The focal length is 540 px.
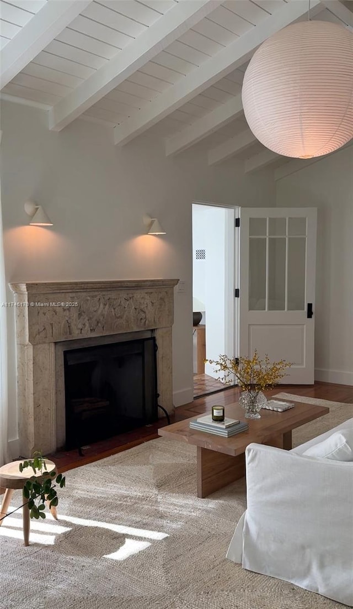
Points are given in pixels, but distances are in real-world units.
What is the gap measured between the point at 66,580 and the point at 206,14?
3.07 meters

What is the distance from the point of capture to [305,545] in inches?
89.0

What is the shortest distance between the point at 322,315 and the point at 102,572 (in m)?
4.75

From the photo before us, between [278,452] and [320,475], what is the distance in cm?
20

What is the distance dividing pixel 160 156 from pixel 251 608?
3.93 meters

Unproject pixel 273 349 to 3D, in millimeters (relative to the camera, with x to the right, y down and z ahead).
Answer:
(1123, 518, 6250)

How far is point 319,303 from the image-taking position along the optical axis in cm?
662

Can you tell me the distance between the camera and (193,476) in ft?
11.6

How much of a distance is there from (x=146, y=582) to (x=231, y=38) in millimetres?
3412

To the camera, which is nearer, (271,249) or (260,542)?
(260,542)

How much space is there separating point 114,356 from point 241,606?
2.56 meters

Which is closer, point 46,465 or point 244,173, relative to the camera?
point 46,465

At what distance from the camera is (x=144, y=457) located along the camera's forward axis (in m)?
3.90

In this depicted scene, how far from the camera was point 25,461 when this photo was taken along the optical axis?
273 cm

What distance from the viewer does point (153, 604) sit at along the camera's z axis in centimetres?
222

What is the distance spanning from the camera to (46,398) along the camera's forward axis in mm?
3945

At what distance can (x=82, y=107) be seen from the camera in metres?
3.91

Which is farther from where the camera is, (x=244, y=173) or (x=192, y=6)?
(x=244, y=173)

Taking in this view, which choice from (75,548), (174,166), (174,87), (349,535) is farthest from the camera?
(174,166)

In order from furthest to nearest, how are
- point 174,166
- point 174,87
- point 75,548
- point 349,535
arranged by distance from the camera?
point 174,166 > point 174,87 > point 75,548 > point 349,535

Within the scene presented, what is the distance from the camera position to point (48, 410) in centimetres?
396

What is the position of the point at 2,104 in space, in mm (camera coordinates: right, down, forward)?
(-1211, -1388, 3773)

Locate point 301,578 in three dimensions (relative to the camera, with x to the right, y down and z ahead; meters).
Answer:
(0.54, 1.17, 2.31)
